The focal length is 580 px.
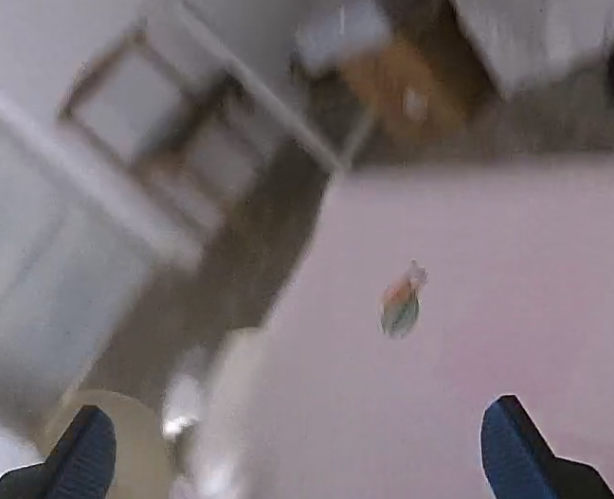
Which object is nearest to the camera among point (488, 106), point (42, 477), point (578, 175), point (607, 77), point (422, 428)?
point (42, 477)

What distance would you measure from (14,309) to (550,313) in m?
2.00

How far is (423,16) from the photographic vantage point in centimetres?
121.7

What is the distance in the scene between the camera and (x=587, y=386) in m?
0.26

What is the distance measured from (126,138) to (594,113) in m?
1.40

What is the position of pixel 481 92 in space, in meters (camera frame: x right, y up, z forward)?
(0.446, 0.402, 1.405)

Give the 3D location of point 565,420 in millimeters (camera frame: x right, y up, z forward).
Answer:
(125, -82, 254)

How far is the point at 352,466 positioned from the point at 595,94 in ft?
3.60

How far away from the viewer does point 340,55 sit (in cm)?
137.2

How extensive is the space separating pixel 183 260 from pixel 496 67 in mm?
1281

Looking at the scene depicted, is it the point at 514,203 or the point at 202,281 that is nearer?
the point at 514,203

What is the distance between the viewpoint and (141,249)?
7.099 feet

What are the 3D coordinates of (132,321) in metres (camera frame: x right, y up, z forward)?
(-0.641, -0.263, 2.064)

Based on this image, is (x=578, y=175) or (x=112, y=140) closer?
(x=578, y=175)

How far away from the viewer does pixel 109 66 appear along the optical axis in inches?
68.60

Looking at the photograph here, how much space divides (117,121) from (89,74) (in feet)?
0.61

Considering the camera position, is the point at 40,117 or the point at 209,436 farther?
the point at 40,117

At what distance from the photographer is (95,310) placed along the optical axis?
6.828 feet

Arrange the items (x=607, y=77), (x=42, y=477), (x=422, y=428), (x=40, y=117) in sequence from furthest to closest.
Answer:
(x=40, y=117) > (x=607, y=77) > (x=422, y=428) > (x=42, y=477)

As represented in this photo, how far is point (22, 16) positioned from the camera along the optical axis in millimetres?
1614

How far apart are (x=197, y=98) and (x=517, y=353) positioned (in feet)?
5.12

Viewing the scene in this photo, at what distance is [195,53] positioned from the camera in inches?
75.86

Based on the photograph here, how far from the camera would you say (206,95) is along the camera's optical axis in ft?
5.38
